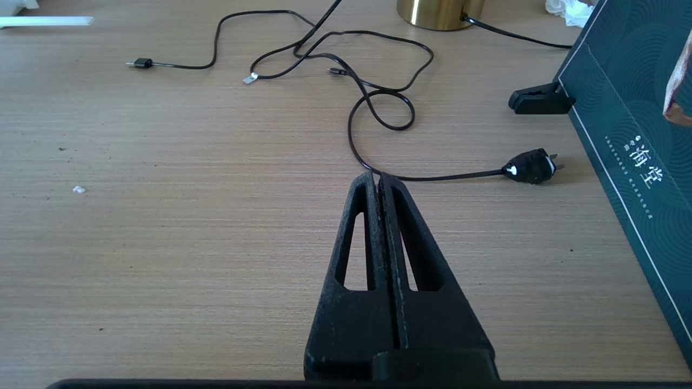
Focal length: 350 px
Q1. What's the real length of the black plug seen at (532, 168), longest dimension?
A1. 49 mm

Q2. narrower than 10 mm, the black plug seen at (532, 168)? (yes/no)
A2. No

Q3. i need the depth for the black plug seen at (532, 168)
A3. 334 mm

